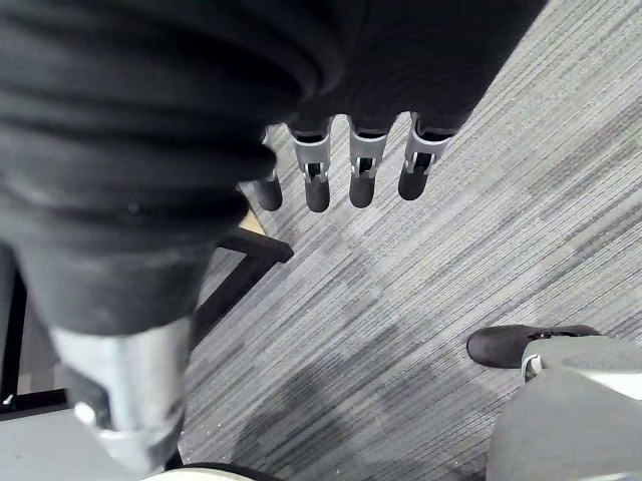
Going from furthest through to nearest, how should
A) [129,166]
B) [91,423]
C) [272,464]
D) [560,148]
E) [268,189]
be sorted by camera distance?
[272,464]
[560,148]
[268,189]
[91,423]
[129,166]

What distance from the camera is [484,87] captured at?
79mm

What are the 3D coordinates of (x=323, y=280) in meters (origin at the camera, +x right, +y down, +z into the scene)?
(0.024, 0.064, 0.695)

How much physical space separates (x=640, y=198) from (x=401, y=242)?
1.243ft

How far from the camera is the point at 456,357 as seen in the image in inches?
21.75

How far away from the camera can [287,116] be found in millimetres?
60

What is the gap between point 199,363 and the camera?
2.787 feet

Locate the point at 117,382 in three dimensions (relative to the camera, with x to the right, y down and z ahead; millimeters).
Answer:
(-41, 28, 64)

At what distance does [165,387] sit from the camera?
0.070 meters

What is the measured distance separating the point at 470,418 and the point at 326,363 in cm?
28.6

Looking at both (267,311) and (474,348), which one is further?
(267,311)

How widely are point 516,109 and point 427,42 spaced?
0.654 m

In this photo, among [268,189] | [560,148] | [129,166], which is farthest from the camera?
[560,148]

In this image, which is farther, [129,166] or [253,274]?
[253,274]

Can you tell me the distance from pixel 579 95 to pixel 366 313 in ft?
1.800

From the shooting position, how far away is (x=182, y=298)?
63mm

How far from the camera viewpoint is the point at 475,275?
559 millimetres

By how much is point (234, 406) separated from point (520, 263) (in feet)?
2.361

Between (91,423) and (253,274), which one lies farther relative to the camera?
(253,274)

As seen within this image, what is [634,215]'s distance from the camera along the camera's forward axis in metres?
0.475

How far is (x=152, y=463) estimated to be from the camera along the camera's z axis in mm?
80

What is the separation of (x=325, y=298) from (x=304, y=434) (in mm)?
307

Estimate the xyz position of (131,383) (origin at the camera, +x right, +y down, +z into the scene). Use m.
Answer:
(-0.039, 0.028, 0.065)
